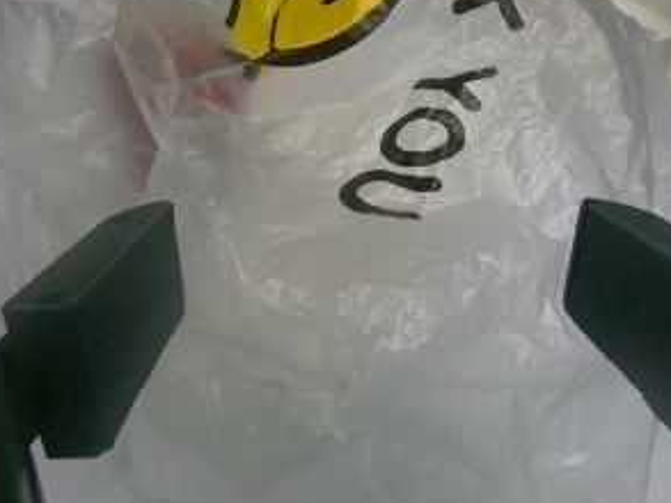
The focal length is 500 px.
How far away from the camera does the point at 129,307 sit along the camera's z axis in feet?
0.266

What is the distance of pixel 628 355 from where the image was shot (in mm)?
87

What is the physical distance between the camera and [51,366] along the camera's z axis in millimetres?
67

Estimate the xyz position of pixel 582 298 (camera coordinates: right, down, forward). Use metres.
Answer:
(0.049, 0.009, 0.098)

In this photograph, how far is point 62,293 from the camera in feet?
0.218

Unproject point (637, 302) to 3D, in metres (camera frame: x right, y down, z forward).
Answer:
(0.052, 0.009, 0.084)

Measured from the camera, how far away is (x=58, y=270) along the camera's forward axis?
0.074m

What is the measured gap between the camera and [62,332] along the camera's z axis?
0.213 feet

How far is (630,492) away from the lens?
0.657 feet

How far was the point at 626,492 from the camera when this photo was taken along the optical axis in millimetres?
200

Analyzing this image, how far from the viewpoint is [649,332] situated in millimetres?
82

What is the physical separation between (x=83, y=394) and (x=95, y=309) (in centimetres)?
1.2

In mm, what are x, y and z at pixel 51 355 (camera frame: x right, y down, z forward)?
(-37, 14, 66)

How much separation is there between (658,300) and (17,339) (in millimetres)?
95
